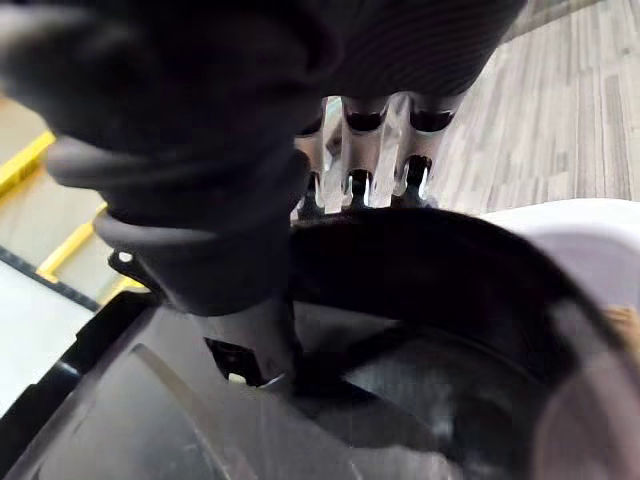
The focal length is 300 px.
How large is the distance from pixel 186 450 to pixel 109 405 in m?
0.08

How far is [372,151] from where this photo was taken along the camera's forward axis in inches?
5.44

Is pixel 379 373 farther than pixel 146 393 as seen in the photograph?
No

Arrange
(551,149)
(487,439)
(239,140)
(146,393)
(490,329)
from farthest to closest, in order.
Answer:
(551,149), (146,393), (490,329), (487,439), (239,140)

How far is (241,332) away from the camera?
8.3cm

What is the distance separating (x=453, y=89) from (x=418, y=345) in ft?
0.25

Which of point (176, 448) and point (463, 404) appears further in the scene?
point (176, 448)

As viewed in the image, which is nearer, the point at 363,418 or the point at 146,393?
the point at 363,418

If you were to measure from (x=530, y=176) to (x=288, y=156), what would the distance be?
3.157 ft

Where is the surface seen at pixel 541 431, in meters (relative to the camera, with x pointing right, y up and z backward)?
(0.058, -0.046, -0.077)

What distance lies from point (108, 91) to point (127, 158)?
10 mm

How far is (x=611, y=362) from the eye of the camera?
8.4 cm

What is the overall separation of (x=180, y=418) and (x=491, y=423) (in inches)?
4.30

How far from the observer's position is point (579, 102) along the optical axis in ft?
2.83

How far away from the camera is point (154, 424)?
0.13 metres

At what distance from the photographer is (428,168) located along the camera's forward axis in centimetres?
13.8

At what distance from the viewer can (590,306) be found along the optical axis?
0.316 ft

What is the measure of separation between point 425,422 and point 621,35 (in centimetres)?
144.8

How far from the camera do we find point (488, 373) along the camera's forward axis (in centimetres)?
9.1

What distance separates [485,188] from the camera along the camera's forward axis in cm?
87.7

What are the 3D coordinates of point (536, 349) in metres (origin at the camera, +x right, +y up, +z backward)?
(0.067, -0.030, -0.092)

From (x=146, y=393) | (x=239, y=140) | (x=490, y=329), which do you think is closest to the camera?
(x=239, y=140)

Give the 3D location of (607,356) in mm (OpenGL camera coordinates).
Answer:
(83, -30, -85)
